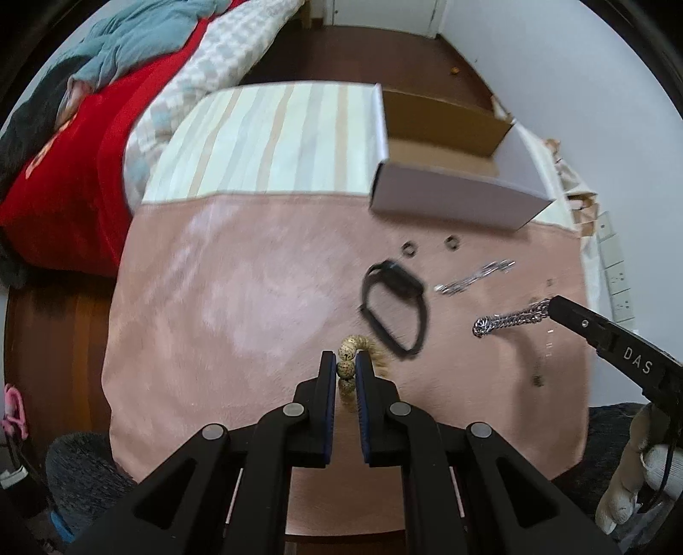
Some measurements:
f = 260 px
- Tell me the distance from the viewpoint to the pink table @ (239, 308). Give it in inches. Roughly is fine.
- The camera is 8 inches from the pink table @ (239, 308).
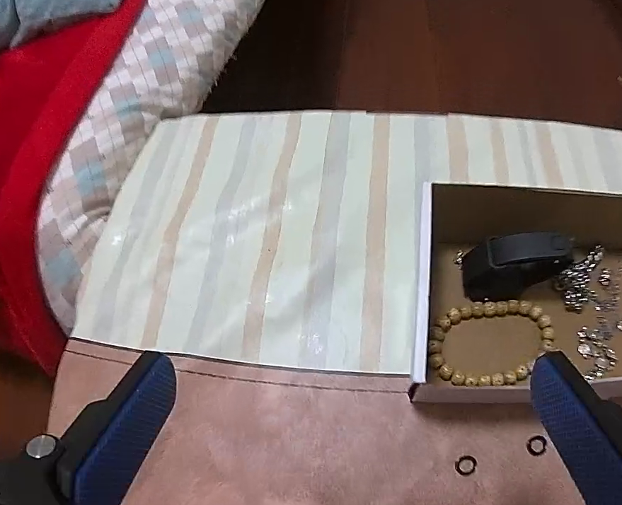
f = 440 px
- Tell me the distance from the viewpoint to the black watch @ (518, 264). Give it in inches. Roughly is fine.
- The camera is 9 inches from the black watch @ (518, 264).
